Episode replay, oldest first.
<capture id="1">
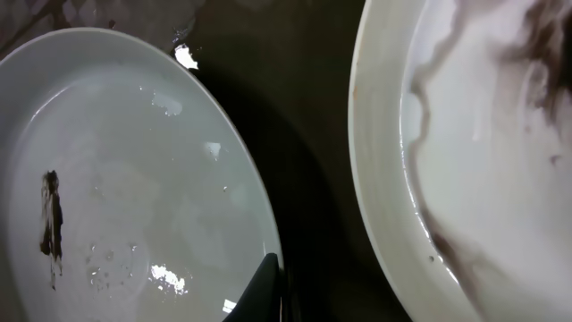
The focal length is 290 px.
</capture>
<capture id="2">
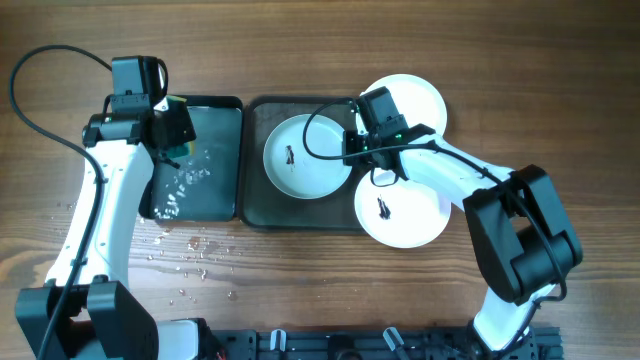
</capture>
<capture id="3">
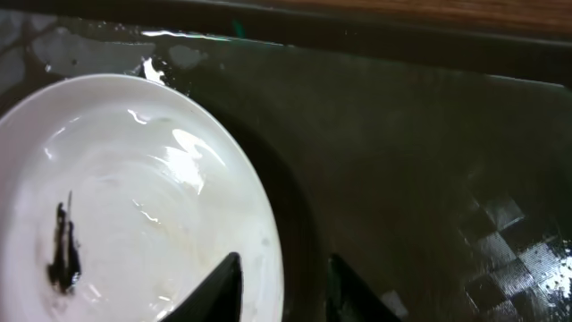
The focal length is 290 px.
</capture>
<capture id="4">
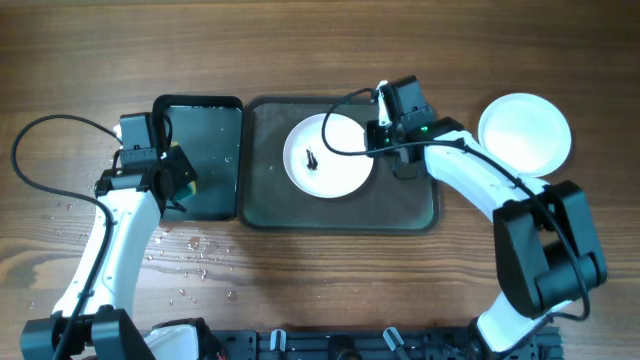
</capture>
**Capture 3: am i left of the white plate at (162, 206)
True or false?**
False.

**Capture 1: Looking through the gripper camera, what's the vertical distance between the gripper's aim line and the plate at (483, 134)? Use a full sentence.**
From the hand camera's perspective, the plate at (483, 134) is offset from the gripper centerline by 44 millimeters up.

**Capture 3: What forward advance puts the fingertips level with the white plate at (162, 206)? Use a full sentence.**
The along-axis distance from the fingertips to the white plate at (162, 206) works out to 56 millimeters.

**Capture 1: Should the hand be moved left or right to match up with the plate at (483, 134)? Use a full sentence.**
To bring the tool in line with the plate at (483, 134), nudge it right.

